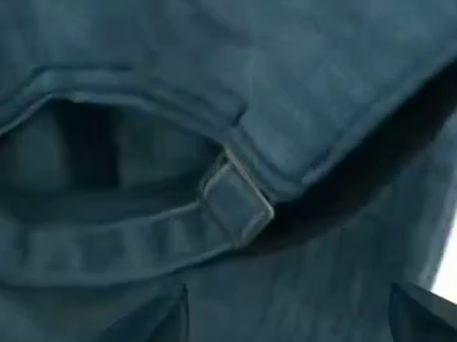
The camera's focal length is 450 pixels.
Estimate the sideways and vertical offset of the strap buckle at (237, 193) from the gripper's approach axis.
0.016 m to the left, 0.022 m up

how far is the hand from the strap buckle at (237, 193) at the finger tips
0.037 m

